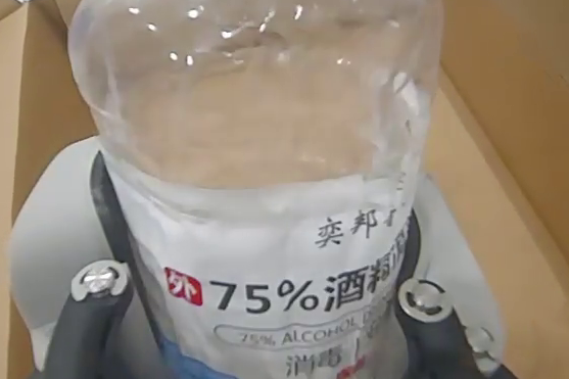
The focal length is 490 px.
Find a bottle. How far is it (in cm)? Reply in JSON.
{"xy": [255, 51], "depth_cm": 6.9}
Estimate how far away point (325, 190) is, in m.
0.075
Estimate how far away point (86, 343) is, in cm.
8.1
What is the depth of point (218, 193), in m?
0.074
